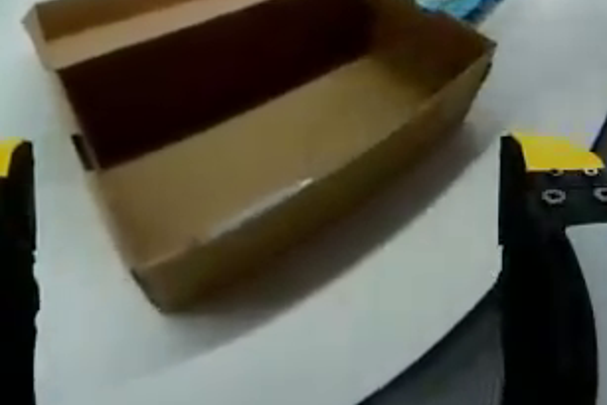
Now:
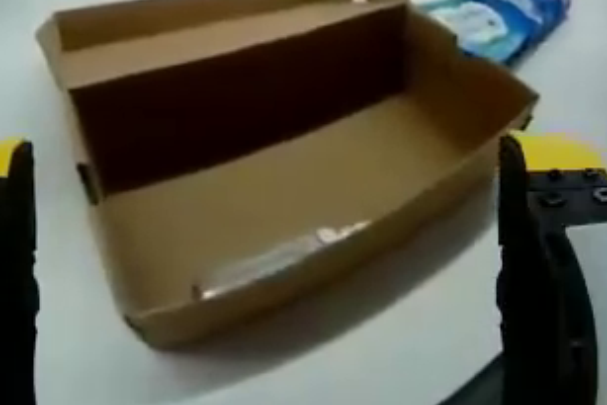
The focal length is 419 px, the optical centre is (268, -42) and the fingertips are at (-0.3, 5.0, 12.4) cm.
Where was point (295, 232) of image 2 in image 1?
[281, 184]
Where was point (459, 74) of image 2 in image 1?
[420, 30]
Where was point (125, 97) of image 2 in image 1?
[110, 72]
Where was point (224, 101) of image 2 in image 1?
[202, 68]
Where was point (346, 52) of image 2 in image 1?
[311, 16]
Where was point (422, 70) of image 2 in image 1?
[384, 29]
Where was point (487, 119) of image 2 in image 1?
[447, 68]
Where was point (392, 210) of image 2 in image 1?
[365, 152]
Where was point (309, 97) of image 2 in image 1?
[280, 61]
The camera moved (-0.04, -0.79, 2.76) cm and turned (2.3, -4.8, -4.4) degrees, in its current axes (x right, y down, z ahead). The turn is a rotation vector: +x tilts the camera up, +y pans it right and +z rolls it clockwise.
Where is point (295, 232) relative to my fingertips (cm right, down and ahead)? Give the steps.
In image 1: (281, 184)
Lens distortion: too large to triangulate
Depth ≈ 23.9 cm
Right of the camera ≈ 1.8 cm
Down from the camera ≈ 18.6 cm
Offset = (right, down, depth) − fingertips = (1.8, 18.6, 23.9) − (-0.3, 5.0, 12.4) = (2.1, 13.6, 11.5) cm
Would closing now pinch that exact spot? no
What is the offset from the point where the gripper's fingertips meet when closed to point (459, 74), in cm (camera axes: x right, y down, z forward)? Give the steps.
In image 1: (420, 30)
Lens distortion: too large to triangulate
Depth ≈ 31.1 cm
Right of the camera ≈ 15.8 cm
Down from the camera ≈ 9.6 cm
Offset = (right, down, depth) − fingertips = (15.8, 9.6, 31.1) − (-0.3, 5.0, 12.4) = (16.1, 4.6, 18.7) cm
Would closing now pinch that exact spot? no
